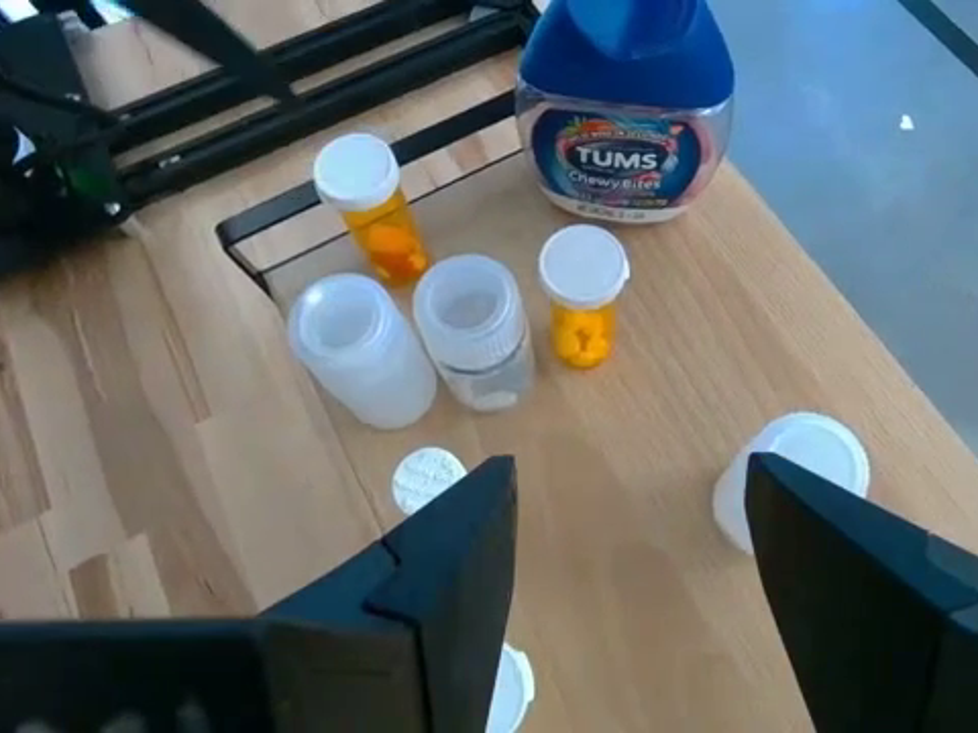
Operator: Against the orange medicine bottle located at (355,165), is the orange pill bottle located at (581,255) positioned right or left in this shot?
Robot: right
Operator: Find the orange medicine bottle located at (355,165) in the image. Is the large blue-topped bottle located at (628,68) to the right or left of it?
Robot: right
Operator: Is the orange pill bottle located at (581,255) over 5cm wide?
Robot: no
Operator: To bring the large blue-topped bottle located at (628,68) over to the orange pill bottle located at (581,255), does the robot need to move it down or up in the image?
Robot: down
